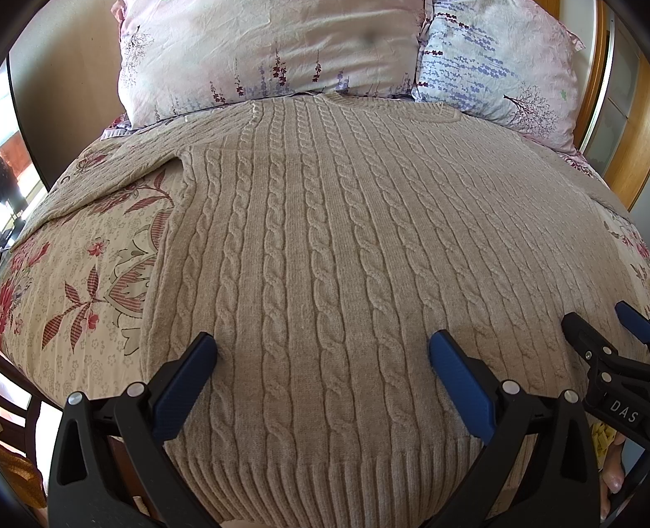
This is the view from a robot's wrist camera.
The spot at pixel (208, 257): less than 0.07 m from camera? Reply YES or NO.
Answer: NO.
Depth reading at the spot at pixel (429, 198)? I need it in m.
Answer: The spot at pixel (429, 198) sits about 0.172 m away.
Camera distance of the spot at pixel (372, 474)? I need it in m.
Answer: 0.075 m from the camera.
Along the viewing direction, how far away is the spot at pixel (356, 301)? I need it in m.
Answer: That's 0.122 m.
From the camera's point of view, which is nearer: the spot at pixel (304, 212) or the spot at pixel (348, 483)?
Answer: The spot at pixel (348, 483), I think.
